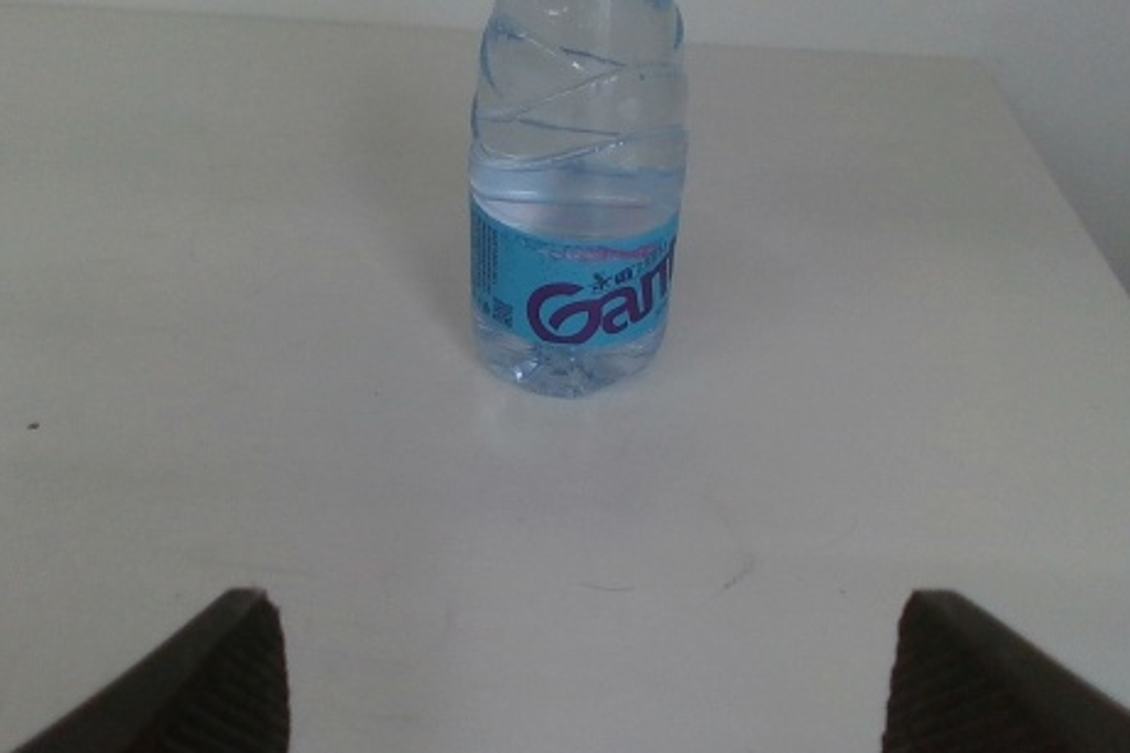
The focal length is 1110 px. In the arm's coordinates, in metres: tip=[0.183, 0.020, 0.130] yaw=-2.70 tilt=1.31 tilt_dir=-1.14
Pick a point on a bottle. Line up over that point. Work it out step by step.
Bottle: pixel (582, 87)
Where the gripper would land: below the image
Gap right in the image ~ 0.005 m
Gap up in the image ~ 0.207 m
Image right, in the arm's axes = (cos(yaw), sin(yaw)) = (cos(-2.70), sin(-2.70)) = (-0.904, -0.427)
Image up, in the arm's axes = (-sin(yaw), cos(yaw)) = (0.427, -0.904)
Move = gap right * image right + gap up * image up = 0.005 * (-0.904, -0.427) + 0.207 * (0.427, -0.904) = (0.084, -0.189) m
New position = tip + move = (0.183, 0.020) + (0.084, -0.189) = (0.267, -0.169) m
Length of the move = sqrt(0.084**2 + (-0.189)**2) = 0.207 m
Lined up already (within 0.02 m)? 0.207 >= 0.02, so no
